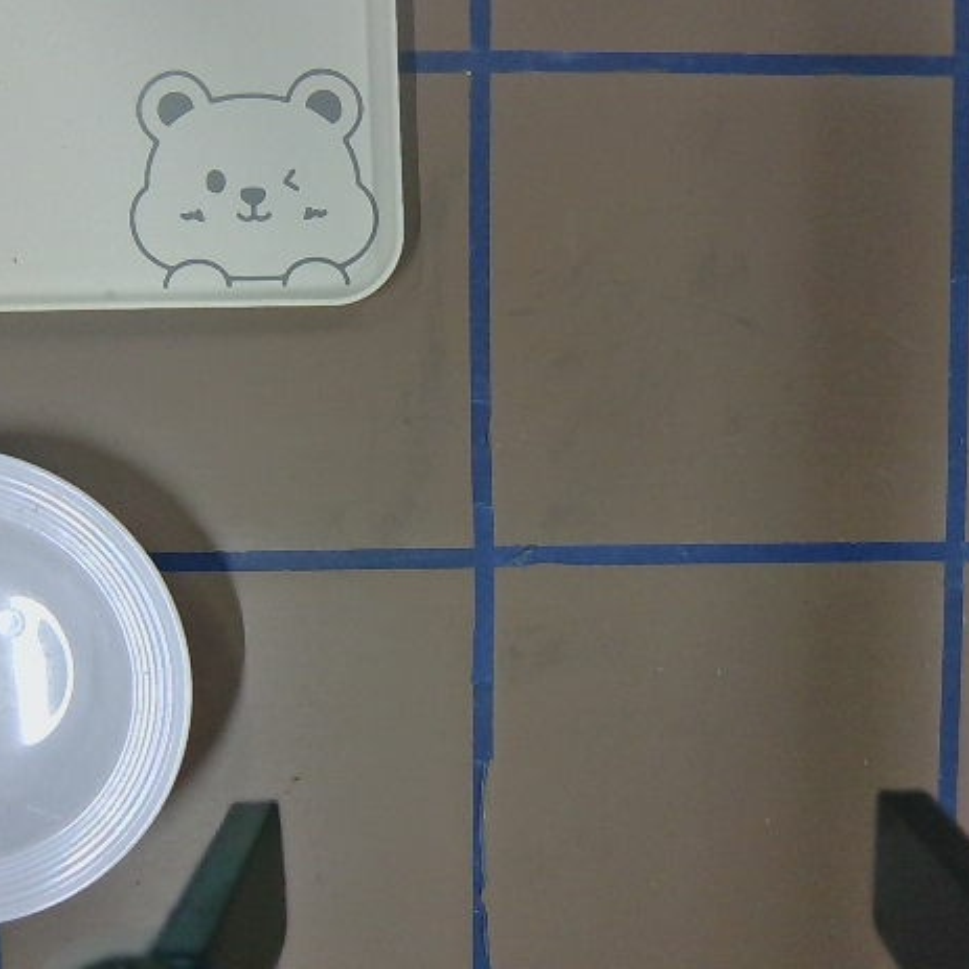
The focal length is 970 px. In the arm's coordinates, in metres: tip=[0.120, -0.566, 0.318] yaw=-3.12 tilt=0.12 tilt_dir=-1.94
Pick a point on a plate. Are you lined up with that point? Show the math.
Plate: pixel (9, 691)
Going straight down, the gripper lands at: (498, 583)
Offset right in the image ≈ -0.237 m
Offset up in the image ≈ -0.044 m
Image right, in the arm's axes = (cos(yaw), sin(yaw)) = (cos(-3.12), sin(-3.12)) = (-1.000, -0.022)
Image up, in the arm's axes = (-sin(yaw), cos(yaw)) = (0.022, -1.000)
Move = offset right · image right + offset up · image up = -0.237 · (-1.000, -0.022) + (-0.044) · (0.022, -1.000) = (0.236, 0.049) m
New position = tip + move = (0.120, -0.566) + (0.236, 0.049) = (0.356, -0.517) m
Length of the move = √(0.236² + 0.049²) = 0.241 m
Lined up (within 0.02 m)? 0.241 ≥ 0.02, so no
